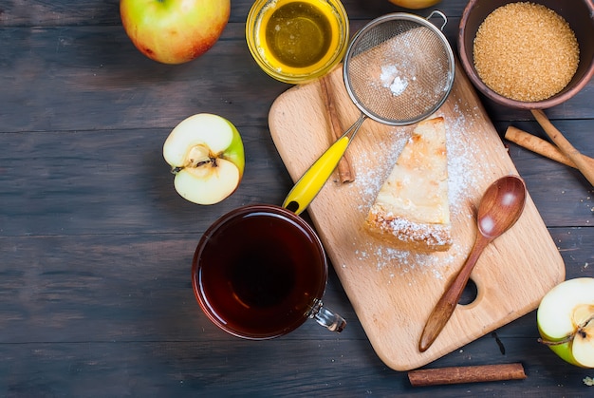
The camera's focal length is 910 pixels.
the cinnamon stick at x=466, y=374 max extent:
91 millimetres
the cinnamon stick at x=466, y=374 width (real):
12 millimetres
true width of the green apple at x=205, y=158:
68 millimetres
